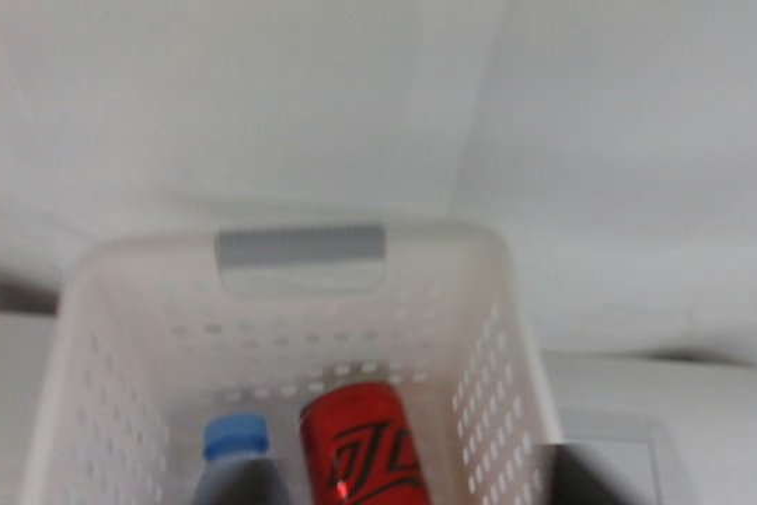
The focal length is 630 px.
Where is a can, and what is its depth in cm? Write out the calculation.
Location: (360, 449)
Edges: (306, 462), (412, 439)
Span in pixels = sqrt((412 - 306)^2 + (462 - 439)^2) = 108 px
Actual span ≈ 5.4 cm
Depth = focal length * actual span / span in pixels = 630 * 5.4 / 108 = 31.5 cm
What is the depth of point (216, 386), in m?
0.333
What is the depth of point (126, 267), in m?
0.262
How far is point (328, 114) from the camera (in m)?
0.223
